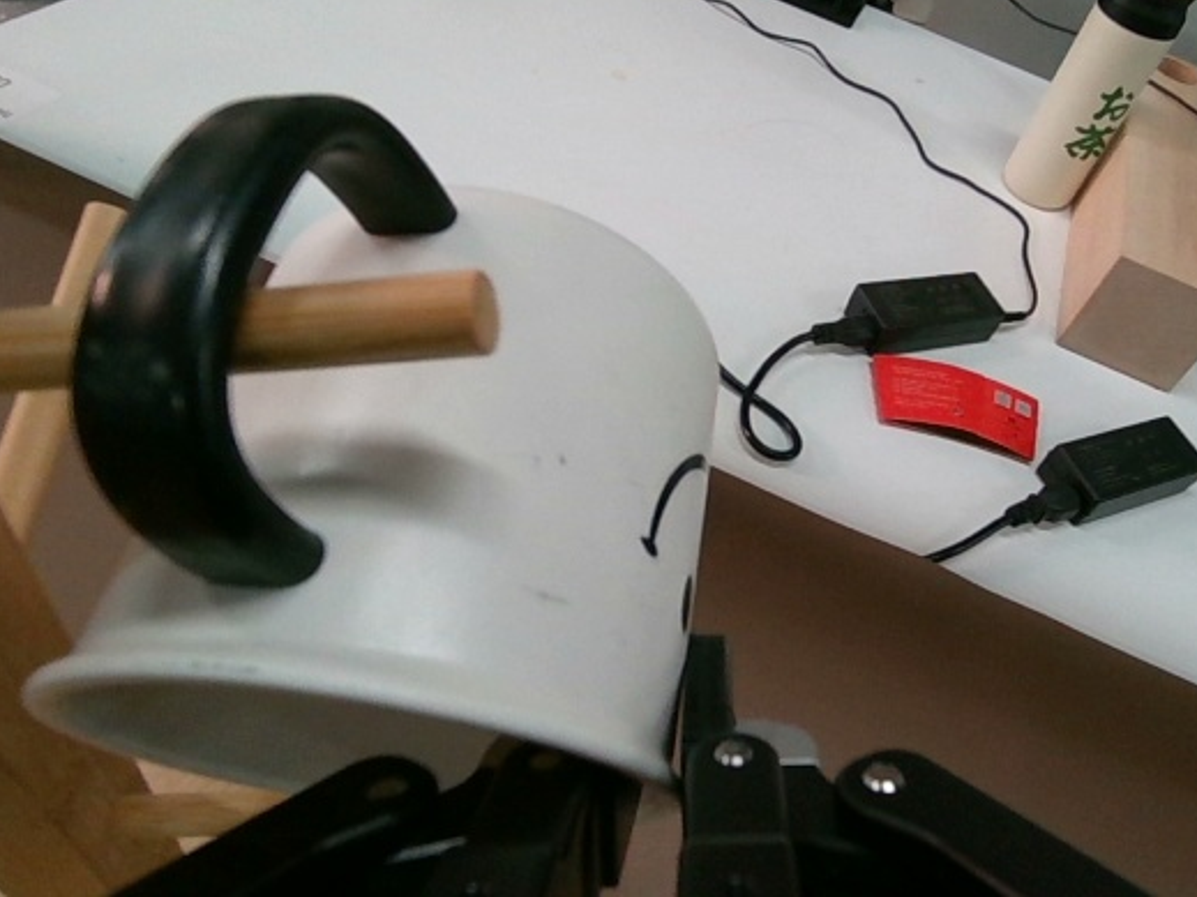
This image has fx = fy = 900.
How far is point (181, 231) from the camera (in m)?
0.086
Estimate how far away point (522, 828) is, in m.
0.097
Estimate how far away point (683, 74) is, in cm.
79.6
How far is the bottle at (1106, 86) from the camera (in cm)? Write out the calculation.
True size ≈ 6.1 cm
Endpoints: (1065, 61), (1130, 100)
Apparent size = √((1130 - 1065)² + (100 - 61)²) = 76 px
Depth = focal length × true size / apparent size = 900 × 6.1 / 76 = 72.2 cm
